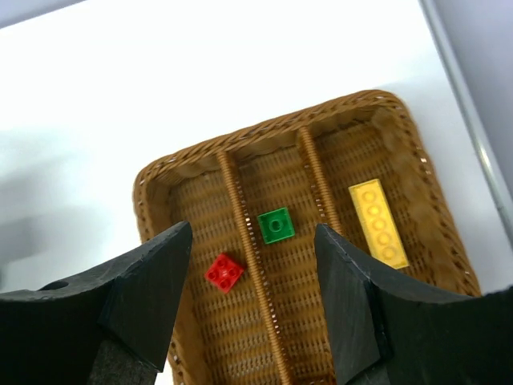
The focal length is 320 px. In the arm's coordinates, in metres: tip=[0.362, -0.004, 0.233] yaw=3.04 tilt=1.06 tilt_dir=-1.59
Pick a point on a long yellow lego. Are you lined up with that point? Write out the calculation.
Long yellow lego: at (369, 200)
Going straight down, the gripper lands at: (287, 239)
Gap right in the picture ≈ 0.088 m
Gap up in the picture ≈ 0.041 m
Picture right, in the arm's axes = (cos(yaw), sin(yaw)) = (cos(3.04), sin(3.04)) = (-0.995, 0.101)
Picture up, in the arm's axes = (-sin(yaw), cos(yaw)) = (-0.101, -0.995)
Move = gap right · picture right + gap up · picture up = 0.088 · (-0.995, 0.101) + 0.041 · (-0.101, -0.995) = (-0.092, -0.032) m
Goal = tip + move = (0.362, -0.004) + (-0.092, -0.032) = (0.270, -0.036) m
Distance to move = √((-0.092)² + (-0.032)²) = 0.097 m
Lined up (within 0.02 m)? 0.097 ≥ 0.02, so no
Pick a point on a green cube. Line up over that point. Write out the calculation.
Green cube: at (276, 228)
Going straight down, the gripper lands at: (287, 239)
Gap right in the picture ≈ -0.010 m
Gap up in the picture ≈ 0.012 m
Picture right, in the arm's axes = (cos(yaw), sin(yaw)) = (cos(3.04), sin(3.04)) = (-0.995, 0.101)
Picture up, in the arm's axes = (-sin(yaw), cos(yaw)) = (-0.101, -0.995)
Move = gap right · picture right + gap up · picture up = -0.010 · (-0.995, 0.101) + 0.012 · (-0.101, -0.995) = (0.009, -0.013) m
Goal = tip + move = (0.362, -0.004) + (0.009, -0.013) = (0.371, -0.017) m
Distance to move = √(0.009² + (-0.013)²) = 0.016 m
Already lined up (within 0.02 m)? 0.016 < 0.02, so yes
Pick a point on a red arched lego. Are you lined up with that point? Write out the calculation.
Red arched lego: at (225, 272)
Going straight down, the gripper lands at: (287, 239)
Gap right in the picture ≈ -0.066 m
Gap up in the picture ≈ -0.035 m
Picture right, in the arm's axes = (cos(yaw), sin(yaw)) = (cos(3.04), sin(3.04)) = (-0.995, 0.101)
Picture up, in the arm's axes = (-sin(yaw), cos(yaw)) = (-0.101, -0.995)
Move = gap right · picture right + gap up · picture up = -0.066 · (-0.995, 0.101) + (-0.035) · (-0.101, -0.995) = (0.069, 0.028) m
Goal = tip + move = (0.362, -0.004) + (0.069, 0.028) = (0.431, 0.024) m
Distance to move = √(0.069² + 0.028²) = 0.074 m
Lined up (within 0.02 m)? 0.074 ≥ 0.02, so no
